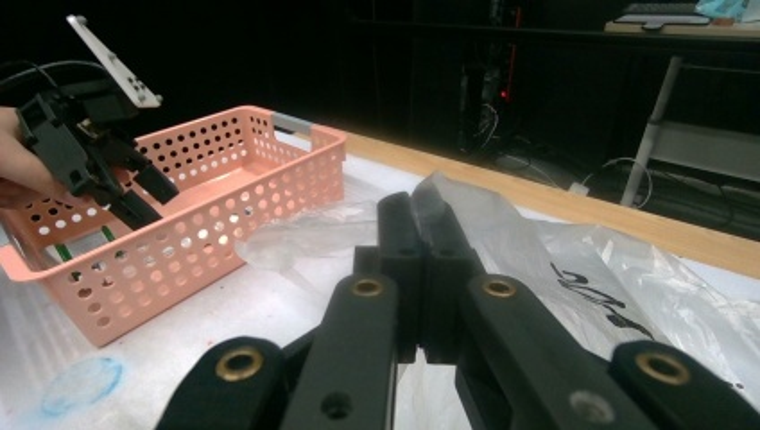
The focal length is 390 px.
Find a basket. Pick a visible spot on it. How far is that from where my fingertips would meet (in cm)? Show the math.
Where the fingertips would meet: at (410, 237), depth ≈ 11.2 cm
Basket: at (269, 192), depth ≈ 36.1 cm
Ahead = object depth - fingertip depth = 36.1 - 11.2 = 24.9 cm
Right of the fingertips ≈ -11.0 cm
Down from the fingertips ≈ -2.7 cm
Total distance = √(ahead² + right² + down²) = √(24.9² + (-11.0)² + (-2.7)²) = 27.4 cm
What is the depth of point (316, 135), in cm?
43.8
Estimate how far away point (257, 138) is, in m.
0.530
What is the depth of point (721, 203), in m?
1.589
